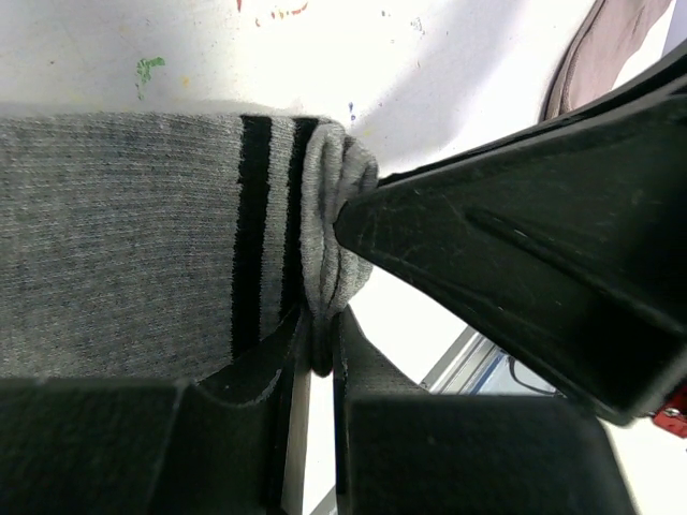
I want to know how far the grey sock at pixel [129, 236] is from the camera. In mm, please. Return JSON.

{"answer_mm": 99}

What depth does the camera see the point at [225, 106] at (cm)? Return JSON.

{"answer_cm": 11.0}

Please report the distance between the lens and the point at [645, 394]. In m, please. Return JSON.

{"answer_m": 0.083}

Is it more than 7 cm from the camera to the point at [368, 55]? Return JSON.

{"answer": true}

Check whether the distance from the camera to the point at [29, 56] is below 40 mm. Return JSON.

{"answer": false}

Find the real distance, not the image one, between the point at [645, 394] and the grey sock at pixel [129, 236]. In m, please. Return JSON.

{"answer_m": 0.116}

